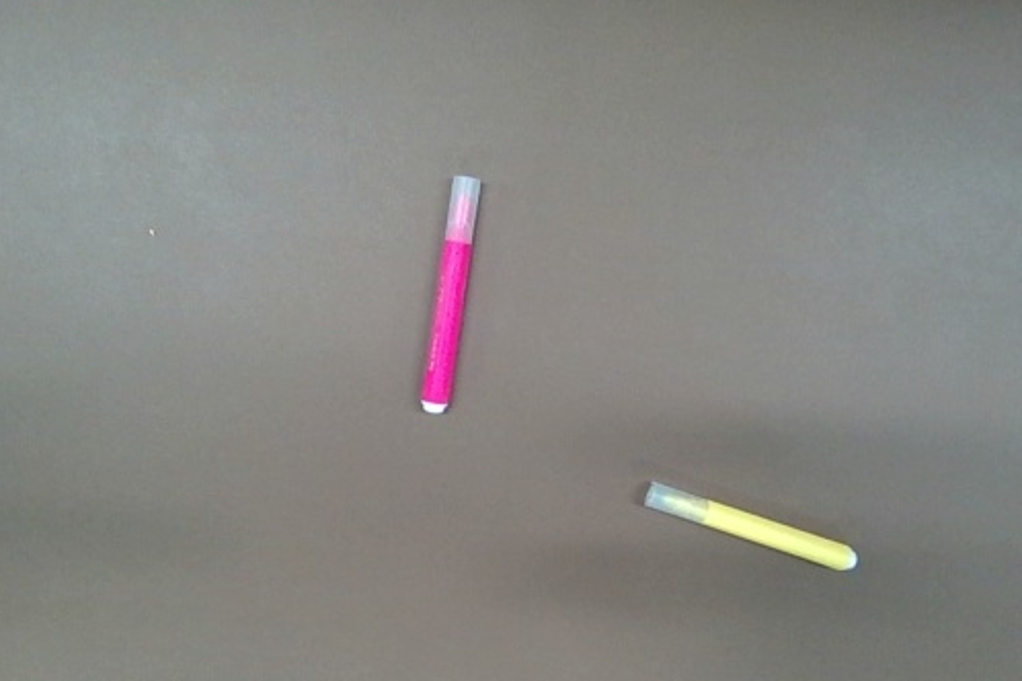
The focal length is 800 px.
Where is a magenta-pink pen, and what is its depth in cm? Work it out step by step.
Pixel: (454, 259)
Edge pixels: (434, 413), (467, 178)
Size in the image = √((467 − 434)² + (413 − 178)²) = 237 px
Physical size ≈ 13.4 cm
Distance from the camera = focal length × physical size ÷ size in the image = 800 × 13.4 ÷ 237 = 45.2 cm
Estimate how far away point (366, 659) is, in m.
0.505
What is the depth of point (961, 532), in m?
0.484
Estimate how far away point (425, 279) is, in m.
0.459
